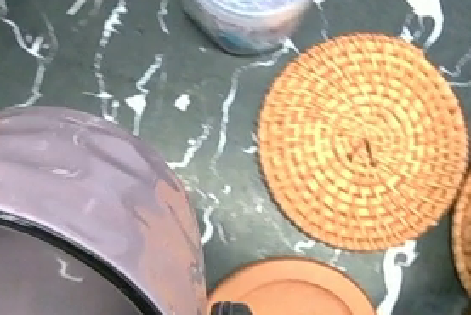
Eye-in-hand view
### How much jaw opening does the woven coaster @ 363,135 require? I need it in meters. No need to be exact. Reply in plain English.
The woven coaster @ 363,135 has a width of 0.09 meters.

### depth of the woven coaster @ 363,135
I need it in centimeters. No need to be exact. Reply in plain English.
The woven coaster @ 363,135 has a depth from the camera of 30 centimeters.

